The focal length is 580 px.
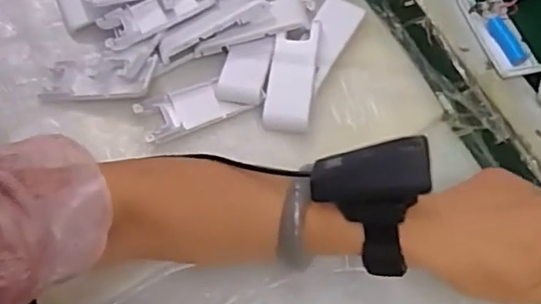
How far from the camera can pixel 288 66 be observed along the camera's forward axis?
490 mm

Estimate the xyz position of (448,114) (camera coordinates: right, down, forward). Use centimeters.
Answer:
(15.3, -3.3, 49.6)

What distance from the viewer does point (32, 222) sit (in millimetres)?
309

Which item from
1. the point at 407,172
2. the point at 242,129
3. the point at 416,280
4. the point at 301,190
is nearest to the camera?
the point at 407,172

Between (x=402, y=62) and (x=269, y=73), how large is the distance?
123mm

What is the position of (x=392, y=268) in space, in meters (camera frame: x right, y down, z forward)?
(0.077, 0.073, 0.362)

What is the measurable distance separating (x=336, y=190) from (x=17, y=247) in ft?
0.578

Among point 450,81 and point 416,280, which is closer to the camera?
point 416,280

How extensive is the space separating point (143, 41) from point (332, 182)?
0.806ft

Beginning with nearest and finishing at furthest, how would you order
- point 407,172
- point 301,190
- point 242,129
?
point 407,172, point 301,190, point 242,129

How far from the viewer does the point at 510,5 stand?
0.537 metres

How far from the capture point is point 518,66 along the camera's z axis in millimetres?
514

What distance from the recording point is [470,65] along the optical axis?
528 millimetres

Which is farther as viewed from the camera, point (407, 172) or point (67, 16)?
point (67, 16)

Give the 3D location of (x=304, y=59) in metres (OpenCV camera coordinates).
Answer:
(0.029, -0.079, 0.492)

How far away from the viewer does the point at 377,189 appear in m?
0.335

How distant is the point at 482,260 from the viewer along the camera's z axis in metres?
0.362

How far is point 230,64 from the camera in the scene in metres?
0.499

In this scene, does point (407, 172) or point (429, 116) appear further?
point (429, 116)

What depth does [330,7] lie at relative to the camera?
1.714ft

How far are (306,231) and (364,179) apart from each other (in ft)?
0.185

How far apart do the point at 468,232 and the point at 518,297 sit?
0.170 feet

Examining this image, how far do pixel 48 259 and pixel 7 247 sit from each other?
3.0 centimetres
